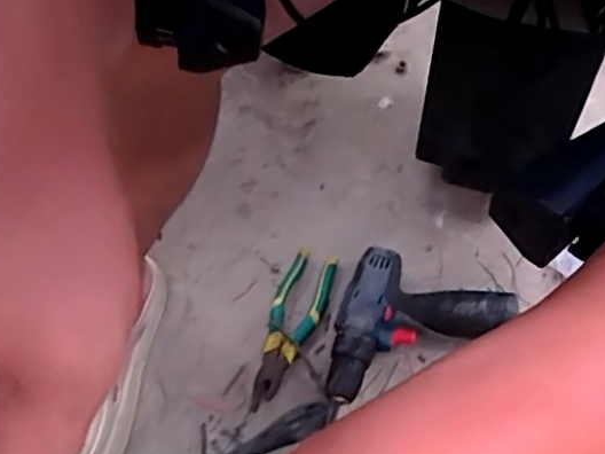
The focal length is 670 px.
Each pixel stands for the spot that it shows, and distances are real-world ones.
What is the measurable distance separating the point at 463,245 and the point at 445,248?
2.3 cm

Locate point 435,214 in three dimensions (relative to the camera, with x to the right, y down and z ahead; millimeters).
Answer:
(173, -16, 859)

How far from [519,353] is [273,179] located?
0.738m

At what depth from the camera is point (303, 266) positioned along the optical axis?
0.820 metres

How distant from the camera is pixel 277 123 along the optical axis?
0.945 m

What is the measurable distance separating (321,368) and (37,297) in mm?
637

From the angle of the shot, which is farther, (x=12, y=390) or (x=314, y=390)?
(x=314, y=390)

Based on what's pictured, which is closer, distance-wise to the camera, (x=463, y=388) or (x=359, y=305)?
(x=463, y=388)

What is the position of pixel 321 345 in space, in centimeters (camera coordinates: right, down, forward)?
(2.2, 13.7, 77.4)

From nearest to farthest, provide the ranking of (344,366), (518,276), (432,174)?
(344,366) → (518,276) → (432,174)

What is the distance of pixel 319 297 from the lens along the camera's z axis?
79.4cm

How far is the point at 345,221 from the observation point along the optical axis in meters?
0.850

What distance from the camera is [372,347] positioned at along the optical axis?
2.407 feet

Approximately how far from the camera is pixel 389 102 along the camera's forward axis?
0.949 metres

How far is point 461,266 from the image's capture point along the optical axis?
32.24 inches

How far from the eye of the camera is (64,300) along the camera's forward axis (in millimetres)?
147

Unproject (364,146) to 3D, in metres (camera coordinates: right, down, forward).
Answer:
(0.087, -0.112, 0.924)

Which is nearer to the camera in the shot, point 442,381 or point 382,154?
point 442,381

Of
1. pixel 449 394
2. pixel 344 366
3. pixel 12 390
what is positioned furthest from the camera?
pixel 344 366

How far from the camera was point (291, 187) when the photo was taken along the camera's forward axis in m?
0.890

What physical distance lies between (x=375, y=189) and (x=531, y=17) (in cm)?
44.8
